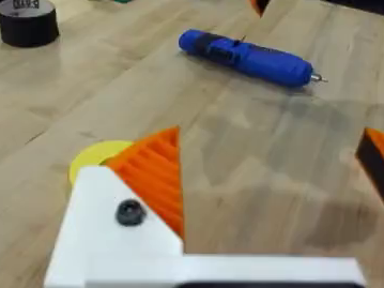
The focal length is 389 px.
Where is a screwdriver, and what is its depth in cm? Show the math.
Location: (247, 56)
Endpoints: (180, 36), (319, 80)
Size in pixels = √((319 - 180)² + (80 - 36)²) = 146 px
True size ≈ 22.1 cm
Distance from the camera = focal length × true size / size in pixels = 389 × 22.1 / 146 = 58.9 cm
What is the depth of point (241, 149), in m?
0.44
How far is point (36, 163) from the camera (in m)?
0.39
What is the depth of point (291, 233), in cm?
35.2
